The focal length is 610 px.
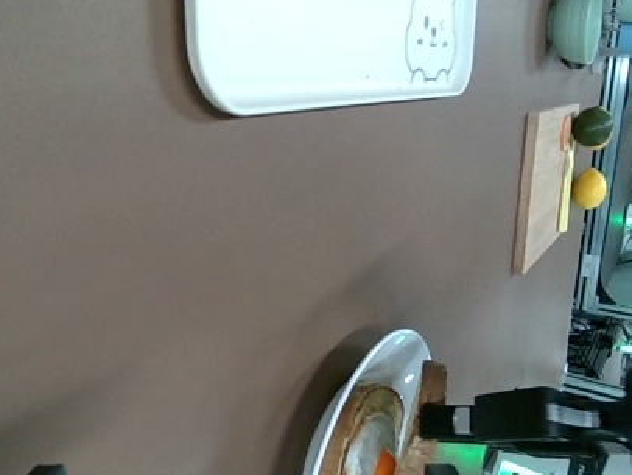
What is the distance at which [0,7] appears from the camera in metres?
0.197

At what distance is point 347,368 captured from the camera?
47.1 cm

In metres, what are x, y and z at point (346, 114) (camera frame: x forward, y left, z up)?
(0.410, -0.020, 0.083)

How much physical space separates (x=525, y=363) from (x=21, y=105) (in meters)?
1.075

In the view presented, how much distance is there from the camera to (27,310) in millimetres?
220

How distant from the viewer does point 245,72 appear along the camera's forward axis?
30.4 centimetres

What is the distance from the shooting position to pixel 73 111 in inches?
8.91

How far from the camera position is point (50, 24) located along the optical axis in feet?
0.700

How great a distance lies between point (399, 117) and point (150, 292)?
0.283 m

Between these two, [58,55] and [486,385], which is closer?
[58,55]

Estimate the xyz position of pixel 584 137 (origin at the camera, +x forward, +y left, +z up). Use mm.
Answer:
(1060, -460, 171)

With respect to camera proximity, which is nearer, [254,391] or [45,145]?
[45,145]

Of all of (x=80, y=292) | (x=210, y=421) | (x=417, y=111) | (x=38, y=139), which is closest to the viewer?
(x=38, y=139)

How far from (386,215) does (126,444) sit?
0.940ft

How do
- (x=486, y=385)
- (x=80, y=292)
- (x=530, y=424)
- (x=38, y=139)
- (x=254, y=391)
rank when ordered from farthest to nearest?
(x=486, y=385)
(x=530, y=424)
(x=254, y=391)
(x=80, y=292)
(x=38, y=139)

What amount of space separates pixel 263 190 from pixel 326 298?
0.370 ft

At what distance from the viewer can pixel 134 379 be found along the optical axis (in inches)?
10.74

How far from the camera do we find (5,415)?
21.7 cm

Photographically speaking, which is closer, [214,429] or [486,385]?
[214,429]

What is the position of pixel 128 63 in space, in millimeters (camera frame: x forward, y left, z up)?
(246, 77, 72)

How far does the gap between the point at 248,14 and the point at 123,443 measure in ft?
0.707

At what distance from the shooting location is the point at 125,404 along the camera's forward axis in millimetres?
270

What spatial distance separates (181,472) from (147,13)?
226 millimetres
